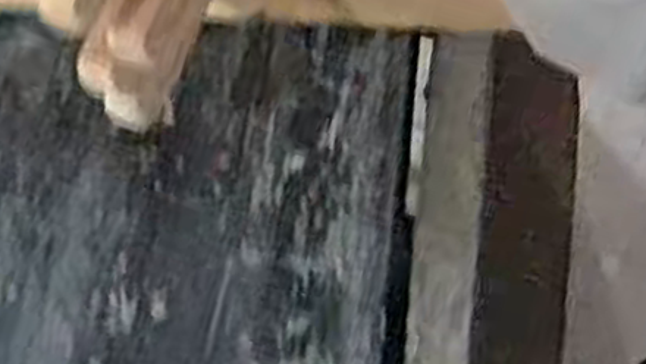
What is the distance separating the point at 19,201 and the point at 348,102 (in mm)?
247

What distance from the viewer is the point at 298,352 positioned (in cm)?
74.8

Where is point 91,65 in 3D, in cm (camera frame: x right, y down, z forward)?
(-14.0, -7.1, 70.3)

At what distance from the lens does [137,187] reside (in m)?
0.815

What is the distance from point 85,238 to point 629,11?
0.425 meters

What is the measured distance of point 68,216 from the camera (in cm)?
81.7

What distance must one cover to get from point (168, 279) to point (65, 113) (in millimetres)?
158

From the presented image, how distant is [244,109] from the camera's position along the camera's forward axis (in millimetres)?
838

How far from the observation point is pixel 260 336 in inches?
29.76

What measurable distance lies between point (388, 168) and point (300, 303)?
125 millimetres

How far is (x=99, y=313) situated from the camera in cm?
78.2

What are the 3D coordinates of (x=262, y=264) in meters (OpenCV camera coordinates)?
(-0.042, 0.058, 0.787)

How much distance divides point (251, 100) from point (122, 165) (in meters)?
0.104

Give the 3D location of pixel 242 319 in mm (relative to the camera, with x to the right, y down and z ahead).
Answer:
(-53, 93, 764)

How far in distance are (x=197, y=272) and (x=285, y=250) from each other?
0.062 metres

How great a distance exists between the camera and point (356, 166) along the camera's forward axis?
2.689 ft

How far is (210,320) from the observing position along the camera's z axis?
0.770m

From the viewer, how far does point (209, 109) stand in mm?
844
